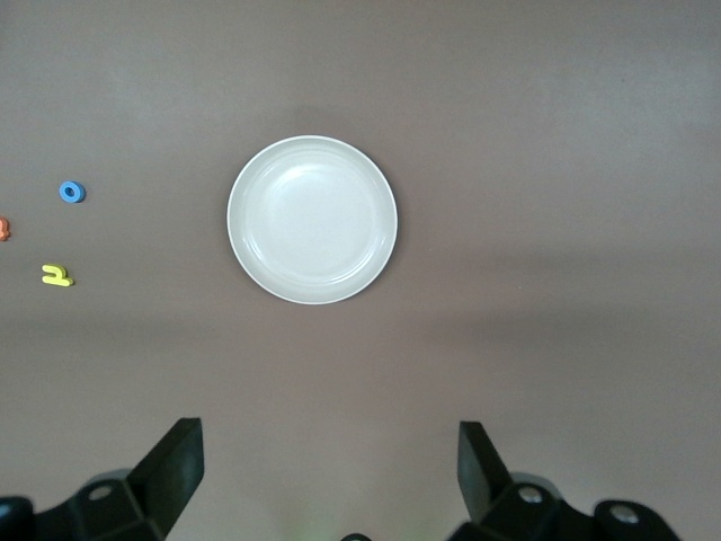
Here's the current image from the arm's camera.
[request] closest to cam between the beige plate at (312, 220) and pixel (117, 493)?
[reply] Pixel (117, 493)
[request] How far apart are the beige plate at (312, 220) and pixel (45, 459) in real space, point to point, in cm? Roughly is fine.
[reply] 52cm
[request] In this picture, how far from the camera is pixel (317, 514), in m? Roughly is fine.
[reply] 0.64m
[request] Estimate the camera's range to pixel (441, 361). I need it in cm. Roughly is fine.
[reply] 58cm
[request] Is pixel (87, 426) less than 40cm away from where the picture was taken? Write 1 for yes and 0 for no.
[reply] 0
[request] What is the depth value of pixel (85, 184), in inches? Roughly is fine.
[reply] 21in
